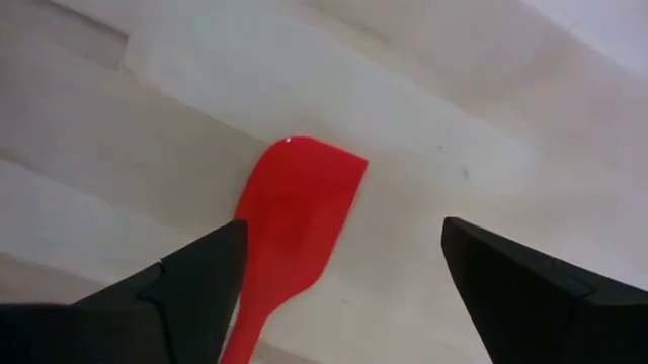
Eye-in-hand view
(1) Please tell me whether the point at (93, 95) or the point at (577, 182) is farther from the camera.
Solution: The point at (577, 182)
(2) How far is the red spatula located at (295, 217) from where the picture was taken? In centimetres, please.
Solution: About 12.3 centimeters
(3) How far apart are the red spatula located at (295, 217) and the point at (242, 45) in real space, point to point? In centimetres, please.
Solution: About 6.3 centimeters
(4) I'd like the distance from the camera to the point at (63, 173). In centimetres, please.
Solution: About 11.3 centimeters
